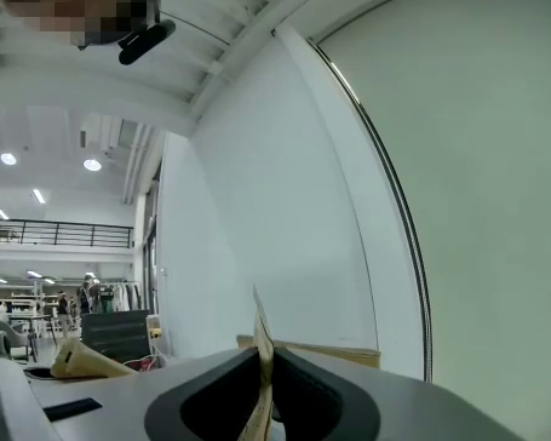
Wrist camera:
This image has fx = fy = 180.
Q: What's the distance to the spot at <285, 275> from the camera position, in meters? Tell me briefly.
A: The spot at <285, 275> sits about 0.601m away.
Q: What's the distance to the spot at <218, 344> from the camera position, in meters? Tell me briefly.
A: The spot at <218, 344> sits about 0.833m away.
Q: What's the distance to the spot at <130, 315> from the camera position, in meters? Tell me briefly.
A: The spot at <130, 315> sits about 0.984m away.
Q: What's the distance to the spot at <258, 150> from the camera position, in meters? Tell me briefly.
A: The spot at <258, 150> sits about 0.844m away.
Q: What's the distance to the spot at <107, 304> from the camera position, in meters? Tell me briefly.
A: The spot at <107, 304> sits about 1.647m away.
